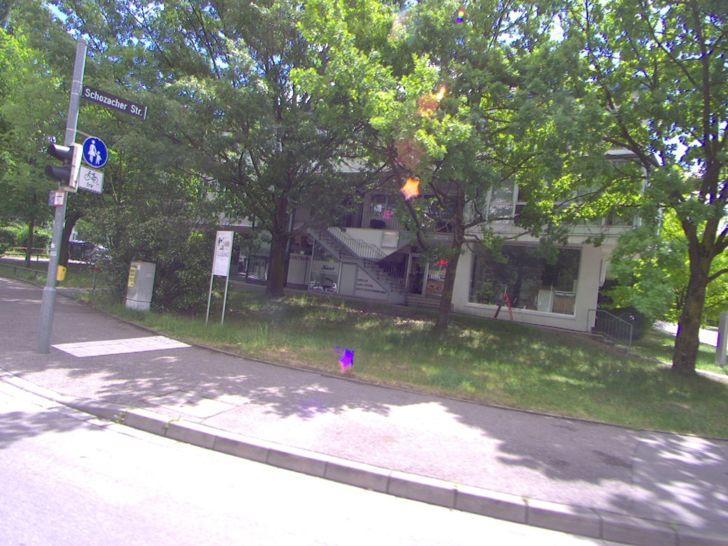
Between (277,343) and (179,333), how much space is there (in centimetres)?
179

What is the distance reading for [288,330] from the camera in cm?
1090

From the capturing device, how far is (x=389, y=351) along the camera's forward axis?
9.30 metres

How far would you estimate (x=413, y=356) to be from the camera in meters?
9.06

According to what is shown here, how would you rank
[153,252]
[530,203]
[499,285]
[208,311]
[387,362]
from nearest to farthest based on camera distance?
[387,362]
[153,252]
[208,311]
[530,203]
[499,285]

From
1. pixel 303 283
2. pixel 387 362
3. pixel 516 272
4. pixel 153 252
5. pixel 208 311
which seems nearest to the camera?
pixel 387 362

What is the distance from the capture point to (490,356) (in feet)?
34.2

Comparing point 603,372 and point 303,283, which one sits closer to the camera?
point 603,372

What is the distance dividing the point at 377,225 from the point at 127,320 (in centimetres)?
1785

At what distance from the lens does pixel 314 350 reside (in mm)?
8034

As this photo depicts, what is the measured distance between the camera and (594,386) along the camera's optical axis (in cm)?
840

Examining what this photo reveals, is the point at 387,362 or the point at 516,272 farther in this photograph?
the point at 516,272

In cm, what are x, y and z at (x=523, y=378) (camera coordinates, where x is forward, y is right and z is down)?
(825, 295, 188)

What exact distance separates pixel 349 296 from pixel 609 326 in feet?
65.4

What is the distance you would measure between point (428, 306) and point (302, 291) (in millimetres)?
7035

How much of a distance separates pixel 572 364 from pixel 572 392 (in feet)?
11.8

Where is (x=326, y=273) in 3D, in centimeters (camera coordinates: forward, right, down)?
(2439, -201, 3)

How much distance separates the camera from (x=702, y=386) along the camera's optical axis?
10115mm

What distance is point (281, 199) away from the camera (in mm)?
16481

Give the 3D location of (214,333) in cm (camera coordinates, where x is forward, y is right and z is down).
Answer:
(835, -281, 109)

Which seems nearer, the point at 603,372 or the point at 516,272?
the point at 603,372

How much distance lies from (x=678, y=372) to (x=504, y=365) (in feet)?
15.9

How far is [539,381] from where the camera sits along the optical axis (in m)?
7.96
